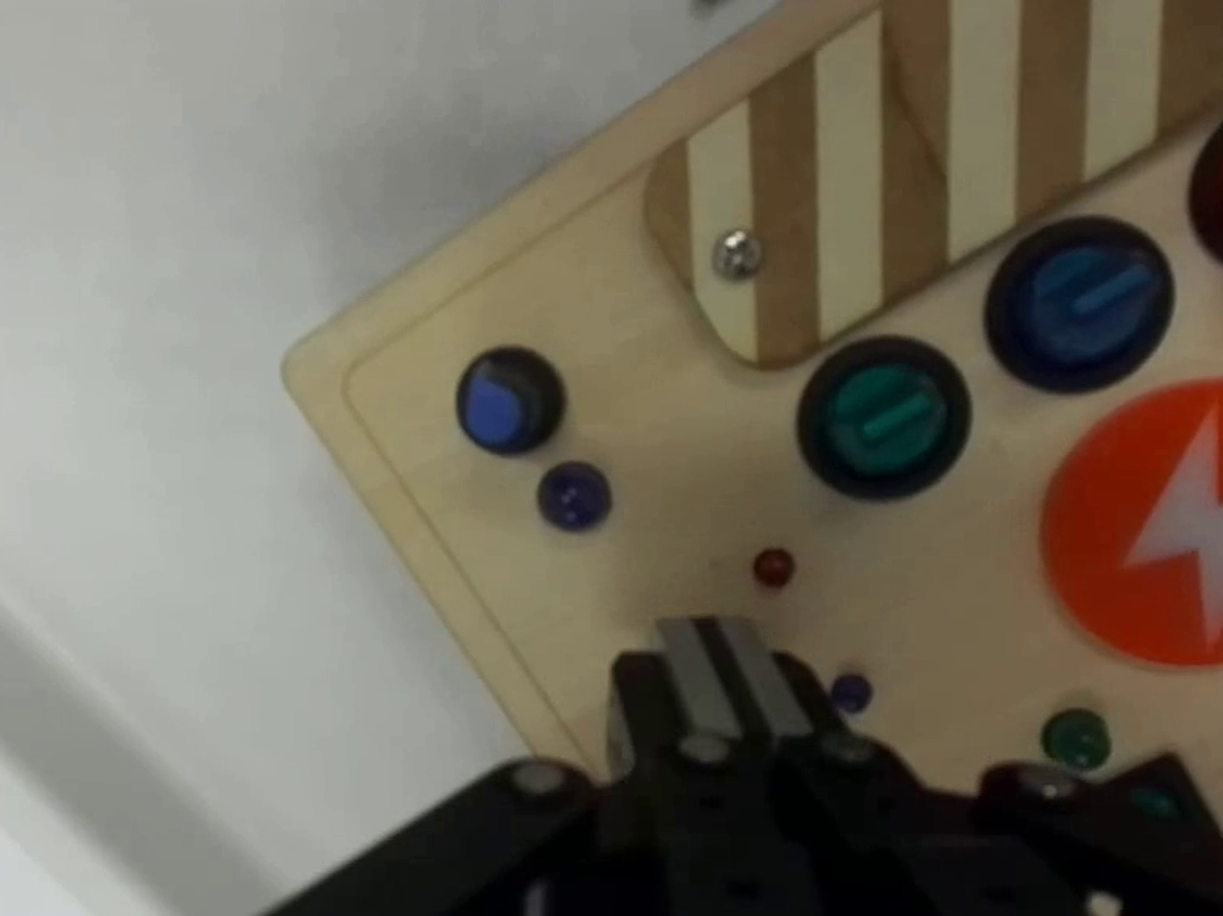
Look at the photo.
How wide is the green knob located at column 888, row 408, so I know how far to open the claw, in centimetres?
1.6 centimetres wide.
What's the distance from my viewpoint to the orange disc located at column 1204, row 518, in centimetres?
It's roughly 15.2 centimetres from the lens.
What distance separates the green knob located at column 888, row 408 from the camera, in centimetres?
It's about 15.4 centimetres away.
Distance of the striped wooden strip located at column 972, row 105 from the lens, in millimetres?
About 142 millimetres.
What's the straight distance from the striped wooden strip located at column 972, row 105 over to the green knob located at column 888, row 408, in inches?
Around 1.5 inches, point to point.
